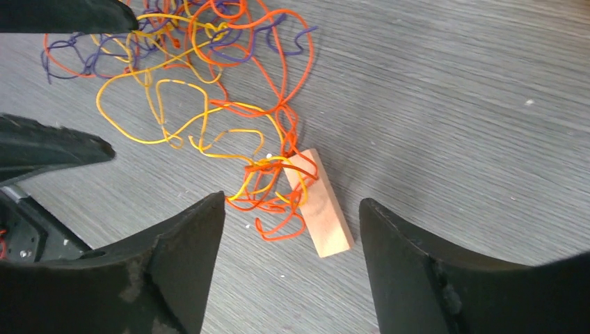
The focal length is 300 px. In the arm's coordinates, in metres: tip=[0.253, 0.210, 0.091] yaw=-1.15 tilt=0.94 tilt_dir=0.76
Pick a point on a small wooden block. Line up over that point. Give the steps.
Small wooden block: pixel (324, 209)
Going straight down, the gripper lands at: (332, 190)
Gap right in the image ≈ -0.004 m
Gap up in the image ≈ -0.014 m
Image right, in the arm's axes = (cos(yaw), sin(yaw)) = (cos(-1.15), sin(-1.15)) = (0.408, -0.913)
Image up, in the arm's axes = (-sin(yaw), cos(yaw)) = (0.913, 0.408)
Move = gap right * image right + gap up * image up = -0.004 * (0.408, -0.913) + (-0.014) * (0.913, 0.408) = (-0.014, -0.002) m
New position = tip + move = (0.253, 0.210) + (-0.014, -0.002) = (0.239, 0.208) m
Length of the move = sqrt((-0.014)^2 + (-0.002)^2) = 0.014 m
Lined up to begin with (within 0.02 m)? 0.014 < 0.02, so yes
